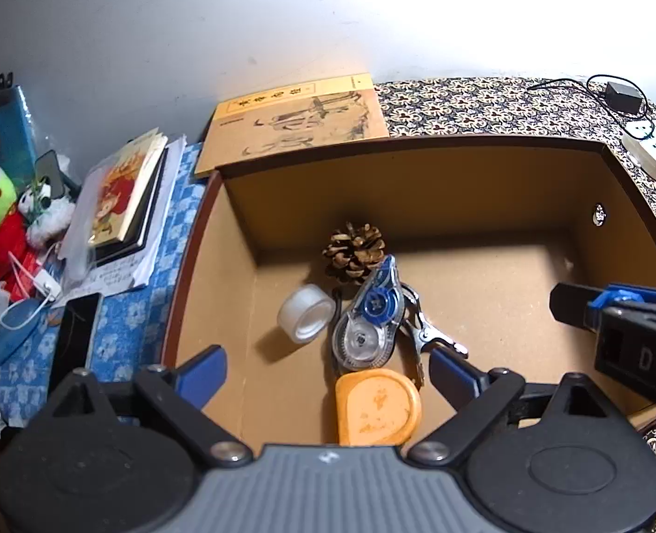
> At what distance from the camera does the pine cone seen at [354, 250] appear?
Approx. 27.4 cm.
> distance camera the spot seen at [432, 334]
Approx. 24.2 cm.
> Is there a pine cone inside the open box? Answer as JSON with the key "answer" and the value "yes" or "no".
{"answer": "yes"}
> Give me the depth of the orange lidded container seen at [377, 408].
Approx. 21.1 cm.
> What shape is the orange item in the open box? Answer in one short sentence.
It is rounded on one side and squared off on the other.
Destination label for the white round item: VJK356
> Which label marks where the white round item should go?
Label VJK356
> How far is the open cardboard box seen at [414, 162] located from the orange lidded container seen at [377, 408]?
Approx. 17.4 cm.
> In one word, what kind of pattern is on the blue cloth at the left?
Floral
